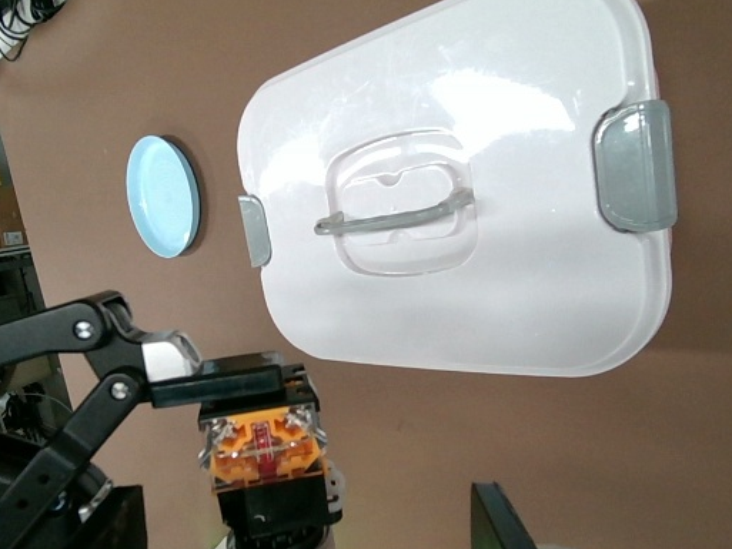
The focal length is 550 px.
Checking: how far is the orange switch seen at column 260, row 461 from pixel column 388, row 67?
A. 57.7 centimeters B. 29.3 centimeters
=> B.
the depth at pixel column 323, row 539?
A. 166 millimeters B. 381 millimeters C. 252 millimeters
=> A.
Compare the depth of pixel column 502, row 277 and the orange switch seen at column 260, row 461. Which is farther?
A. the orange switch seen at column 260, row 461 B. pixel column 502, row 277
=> B.
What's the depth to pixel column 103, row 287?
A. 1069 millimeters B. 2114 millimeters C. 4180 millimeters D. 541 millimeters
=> A.
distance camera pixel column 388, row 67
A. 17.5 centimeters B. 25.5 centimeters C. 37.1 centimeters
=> C.
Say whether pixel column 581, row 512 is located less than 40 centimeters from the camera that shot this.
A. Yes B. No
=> B.
